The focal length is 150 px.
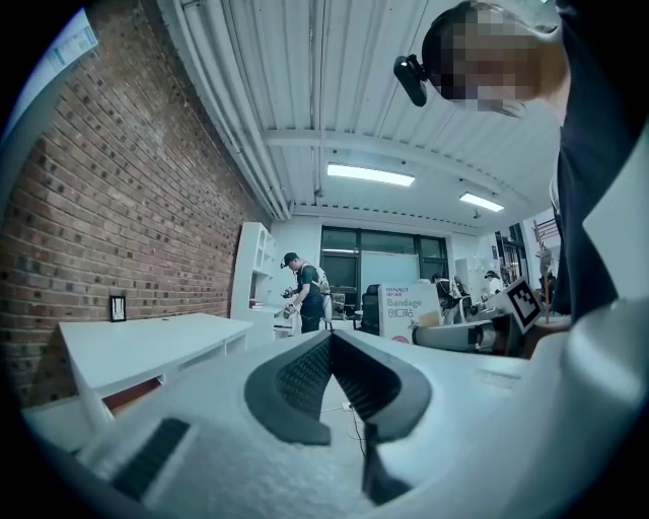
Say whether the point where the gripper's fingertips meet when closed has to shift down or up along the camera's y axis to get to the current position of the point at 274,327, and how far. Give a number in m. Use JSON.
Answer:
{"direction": "down", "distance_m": 0.819}

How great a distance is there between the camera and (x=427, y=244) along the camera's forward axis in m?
3.873

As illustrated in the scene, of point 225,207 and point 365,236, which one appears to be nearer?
point 225,207

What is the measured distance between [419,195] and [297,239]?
270.6 centimetres

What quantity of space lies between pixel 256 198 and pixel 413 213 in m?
3.480

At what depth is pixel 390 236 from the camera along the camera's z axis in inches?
151.07

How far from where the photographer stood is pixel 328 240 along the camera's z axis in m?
3.633

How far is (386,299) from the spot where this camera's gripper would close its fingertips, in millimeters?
119

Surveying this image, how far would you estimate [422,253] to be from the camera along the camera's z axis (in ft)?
12.440

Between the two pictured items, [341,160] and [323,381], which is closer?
[323,381]

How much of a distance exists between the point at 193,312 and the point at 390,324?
1.704 m

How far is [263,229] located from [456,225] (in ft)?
16.219

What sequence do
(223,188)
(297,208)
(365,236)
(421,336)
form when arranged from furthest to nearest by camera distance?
(365,236)
(297,208)
(223,188)
(421,336)

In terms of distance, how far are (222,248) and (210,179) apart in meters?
0.795

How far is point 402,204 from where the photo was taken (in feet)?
10.232

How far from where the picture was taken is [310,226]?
3348 mm

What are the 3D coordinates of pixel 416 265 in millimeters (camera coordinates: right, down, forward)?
(2286, 230, 3722)

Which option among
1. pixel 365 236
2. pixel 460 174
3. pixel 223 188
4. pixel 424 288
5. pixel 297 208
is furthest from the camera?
pixel 365 236

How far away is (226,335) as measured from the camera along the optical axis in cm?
81.6

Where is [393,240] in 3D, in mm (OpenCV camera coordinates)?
(1685, -412, 3822)

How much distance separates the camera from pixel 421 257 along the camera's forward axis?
374.6 centimetres

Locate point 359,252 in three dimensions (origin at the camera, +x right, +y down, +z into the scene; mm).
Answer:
(720, -85, 3640)

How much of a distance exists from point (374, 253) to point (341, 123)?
112.52 inches

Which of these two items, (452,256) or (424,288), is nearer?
(424,288)

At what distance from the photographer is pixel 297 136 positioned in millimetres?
1532

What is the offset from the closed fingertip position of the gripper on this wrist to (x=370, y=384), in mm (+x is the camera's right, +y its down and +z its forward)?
(13, 12, -47)

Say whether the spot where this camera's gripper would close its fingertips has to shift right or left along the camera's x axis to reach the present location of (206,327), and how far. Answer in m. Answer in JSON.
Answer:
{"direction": "left", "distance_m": 0.881}
